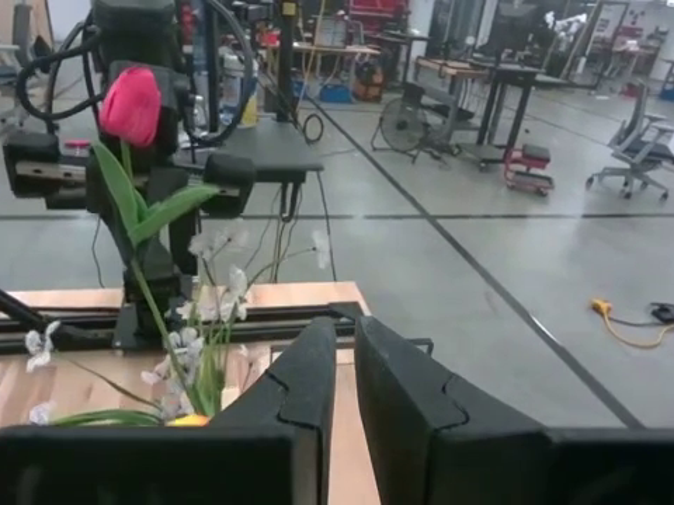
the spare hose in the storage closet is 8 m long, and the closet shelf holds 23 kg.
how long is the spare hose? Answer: 8 m
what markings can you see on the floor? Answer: there are long dark straight lines running across the grey floor.
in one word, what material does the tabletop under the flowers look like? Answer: wood
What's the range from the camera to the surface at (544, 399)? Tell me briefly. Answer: Depth: 199 cm.
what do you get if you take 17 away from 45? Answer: 45 minus 17 is 28.
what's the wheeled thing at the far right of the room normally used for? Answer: it's an office chair, so it's for sitting on.
